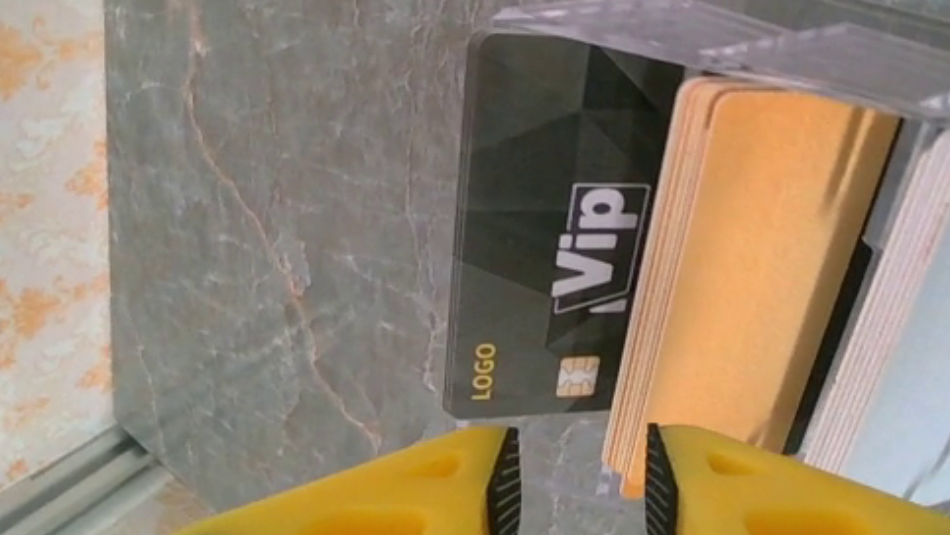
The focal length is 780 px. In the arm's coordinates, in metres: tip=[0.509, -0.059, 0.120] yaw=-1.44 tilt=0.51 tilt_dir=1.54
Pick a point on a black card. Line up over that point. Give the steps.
Black card: at (565, 122)
Where the gripper would land: (714, 290)
Gap right in the image ≈ -0.027 m
Gap up in the image ≈ 0.027 m
Image right, in the arm's axes = (cos(yaw), sin(yaw)) = (cos(-1.44), sin(-1.44)) = (0.130, -0.991)
Image up, in the arm's axes = (-sin(yaw), cos(yaw)) = (0.991, 0.130)
Move = gap right · image right + gap up · image up = -0.027 · (0.130, -0.991) + 0.027 · (0.991, 0.130) = (0.023, 0.030) m
Target = tip + move = (0.509, -0.059) + (0.023, 0.030) = (0.532, -0.029) m
Distance to move = √(0.023² + 0.030²) = 0.038 m
Lined up before the move (within 0.02 m)? 0.038 ≥ 0.02, so no
